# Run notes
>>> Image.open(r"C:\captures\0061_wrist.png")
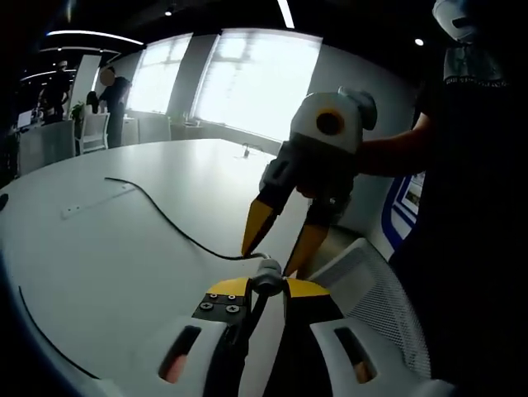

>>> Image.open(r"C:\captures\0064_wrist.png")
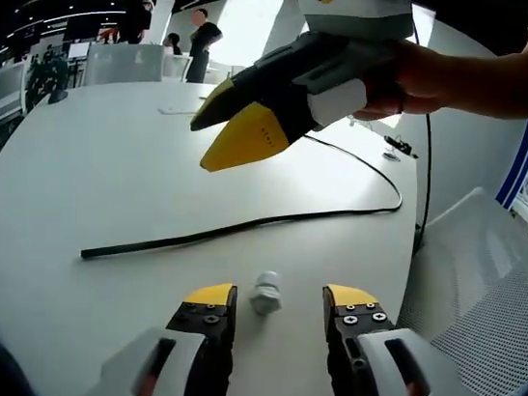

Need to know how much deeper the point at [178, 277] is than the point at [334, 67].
~4.9 cm
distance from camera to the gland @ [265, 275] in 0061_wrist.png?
~10.7 cm
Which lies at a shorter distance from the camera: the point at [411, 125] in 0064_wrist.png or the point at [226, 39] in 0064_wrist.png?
the point at [411, 125] in 0064_wrist.png
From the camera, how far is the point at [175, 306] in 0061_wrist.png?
~21.8 cm
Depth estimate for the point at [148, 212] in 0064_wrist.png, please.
~18.3 cm
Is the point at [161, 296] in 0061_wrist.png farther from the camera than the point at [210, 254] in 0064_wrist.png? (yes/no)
yes
